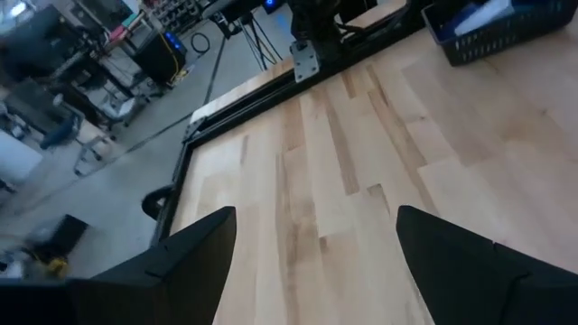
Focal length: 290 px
**Along the viewing direction, how far away is the spot at pixel (184, 84)? In inches, please.**
~155.2 inches

**Could you tell me how far apart the spot at pixel (417, 36) and the spot at pixel (342, 116) really are? In inches, please.**
~7.6 inches

**Estimate how far from the lens the spot at pixel (141, 15) is. In inches, please.**
~172.2 inches

**Of the spot at pixel (342, 116) and the spot at pixel (508, 79), which sits deeper in the scene?**
The spot at pixel (342, 116)

**Say whether the spot at pixel (417, 36) sits closer to the lens than the spot at pixel (41, 208) does.**
Yep

**Let me know whether the spot at pixel (303, 136) is farther from the camera than 40 inches.**
Nope

